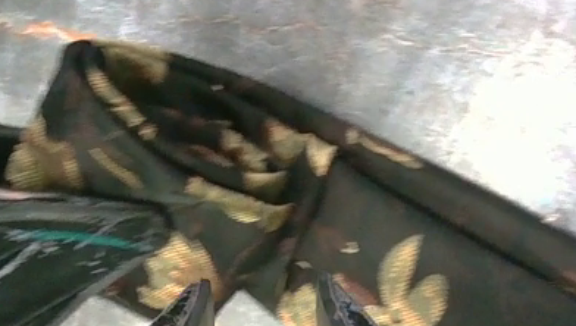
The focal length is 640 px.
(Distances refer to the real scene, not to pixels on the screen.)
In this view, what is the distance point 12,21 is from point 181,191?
0.173 metres

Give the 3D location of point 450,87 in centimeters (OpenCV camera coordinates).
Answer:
(4.3, -2.0, 17.1)

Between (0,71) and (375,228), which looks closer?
(375,228)

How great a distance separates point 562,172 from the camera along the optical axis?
0.155 meters

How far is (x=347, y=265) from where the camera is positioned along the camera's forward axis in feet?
0.584

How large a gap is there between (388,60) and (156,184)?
7.3 cm

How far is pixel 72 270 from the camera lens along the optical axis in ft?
0.532

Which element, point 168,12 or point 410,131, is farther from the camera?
point 168,12

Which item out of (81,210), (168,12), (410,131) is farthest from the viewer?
(168,12)

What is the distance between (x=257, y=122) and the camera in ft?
0.614

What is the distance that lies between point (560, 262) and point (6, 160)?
14.6 centimetres

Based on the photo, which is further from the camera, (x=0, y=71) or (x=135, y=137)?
(x=0, y=71)

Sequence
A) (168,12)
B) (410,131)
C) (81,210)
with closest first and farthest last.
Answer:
(81,210) → (410,131) → (168,12)

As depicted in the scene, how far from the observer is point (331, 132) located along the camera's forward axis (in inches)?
7.30

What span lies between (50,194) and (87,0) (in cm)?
12.4

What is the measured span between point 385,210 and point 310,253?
27mm

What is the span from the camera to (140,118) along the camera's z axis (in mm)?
157

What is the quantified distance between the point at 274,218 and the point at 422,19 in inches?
2.62

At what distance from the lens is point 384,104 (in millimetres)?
182

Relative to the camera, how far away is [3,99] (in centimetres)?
29.4

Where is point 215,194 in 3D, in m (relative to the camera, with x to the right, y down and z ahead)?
(-0.019, 0.008, 0.165)

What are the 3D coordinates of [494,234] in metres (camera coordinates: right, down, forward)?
(0.051, 0.018, 0.158)

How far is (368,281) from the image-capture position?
0.571ft
